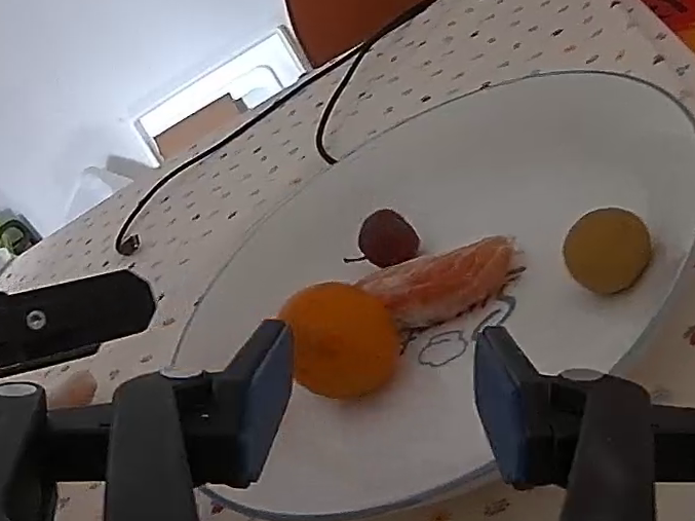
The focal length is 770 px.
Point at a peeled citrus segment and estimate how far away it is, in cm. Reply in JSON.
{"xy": [443, 269], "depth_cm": 26.0}
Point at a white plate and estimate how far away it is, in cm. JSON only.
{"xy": [626, 135], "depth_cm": 26.1}
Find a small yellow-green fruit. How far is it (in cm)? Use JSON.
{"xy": [607, 250], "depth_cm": 22.3}
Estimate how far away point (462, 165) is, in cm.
32.4
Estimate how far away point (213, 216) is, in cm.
49.0
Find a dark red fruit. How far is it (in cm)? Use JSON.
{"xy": [386, 235], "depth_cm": 30.2}
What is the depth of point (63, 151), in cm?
194.9
